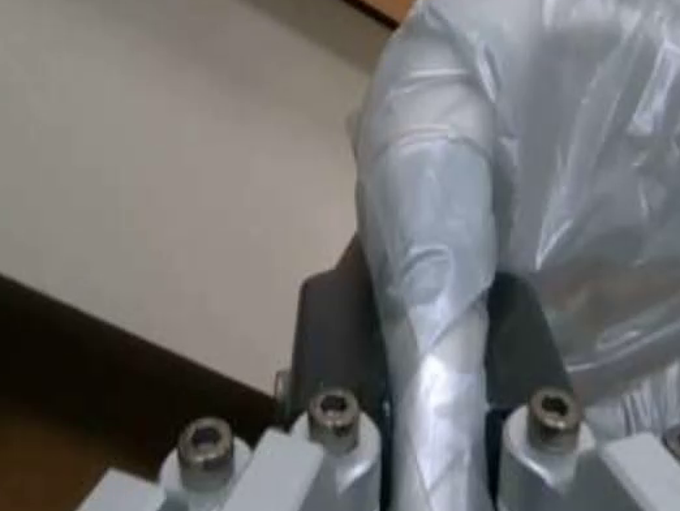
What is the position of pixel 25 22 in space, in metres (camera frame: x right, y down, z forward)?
(-0.118, -0.066, 0.240)

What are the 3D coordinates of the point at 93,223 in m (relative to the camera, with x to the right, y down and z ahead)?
(-0.102, -0.010, 0.265)

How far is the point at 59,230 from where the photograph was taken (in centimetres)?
26.6

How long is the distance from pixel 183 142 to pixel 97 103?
0.113 ft

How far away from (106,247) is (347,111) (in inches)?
4.31

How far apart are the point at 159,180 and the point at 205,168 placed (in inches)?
0.75

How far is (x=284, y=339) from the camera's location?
0.937 ft

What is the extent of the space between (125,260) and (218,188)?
0.047 metres

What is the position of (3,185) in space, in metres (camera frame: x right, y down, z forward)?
(-0.136, -0.021, 0.259)

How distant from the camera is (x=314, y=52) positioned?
245 millimetres

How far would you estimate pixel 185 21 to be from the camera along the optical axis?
0.241 meters

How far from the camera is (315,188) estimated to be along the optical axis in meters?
0.264

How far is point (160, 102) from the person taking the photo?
0.822ft

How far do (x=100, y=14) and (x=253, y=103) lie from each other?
6.1 cm

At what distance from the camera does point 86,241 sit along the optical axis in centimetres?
26.7

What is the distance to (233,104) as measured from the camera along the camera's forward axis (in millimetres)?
252

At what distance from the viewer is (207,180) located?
0.857ft
